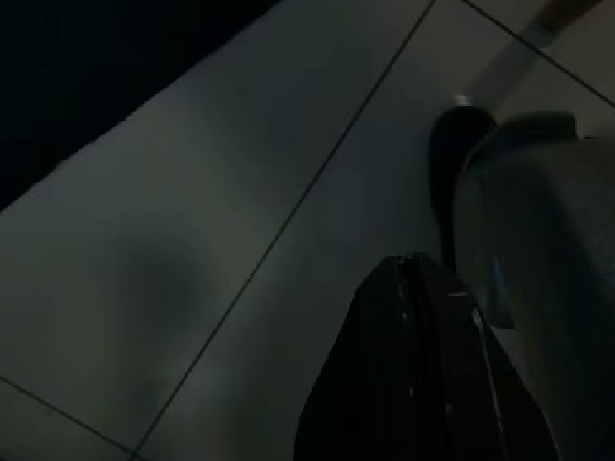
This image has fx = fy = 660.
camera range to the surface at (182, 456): 760mm
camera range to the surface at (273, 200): 667mm
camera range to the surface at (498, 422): 75mm
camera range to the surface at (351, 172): 654mm
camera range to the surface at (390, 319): 87mm
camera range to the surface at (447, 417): 74mm
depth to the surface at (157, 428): 754mm
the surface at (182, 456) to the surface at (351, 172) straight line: 373mm
